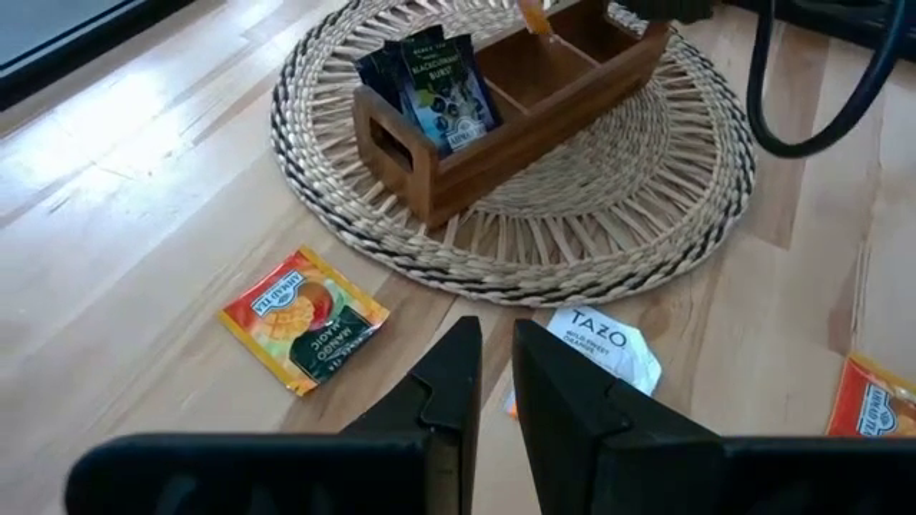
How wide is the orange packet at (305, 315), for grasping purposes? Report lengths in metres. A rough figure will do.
roughly 0.07 metres
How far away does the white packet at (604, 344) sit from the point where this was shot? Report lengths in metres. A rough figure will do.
roughly 0.27 metres
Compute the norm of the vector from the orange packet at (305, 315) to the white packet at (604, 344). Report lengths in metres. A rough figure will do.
roughly 0.17 metres
